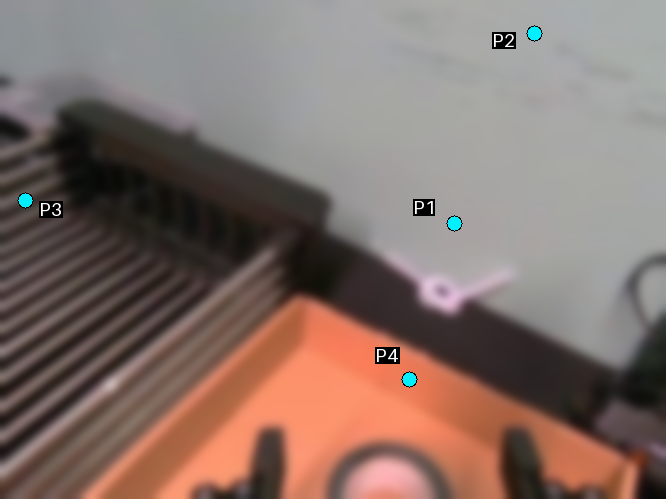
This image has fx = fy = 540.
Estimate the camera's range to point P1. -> 36.4 centimeters.
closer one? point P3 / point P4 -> Point P4.
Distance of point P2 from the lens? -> 27.5 centimeters.
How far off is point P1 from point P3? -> 29.3 centimeters.
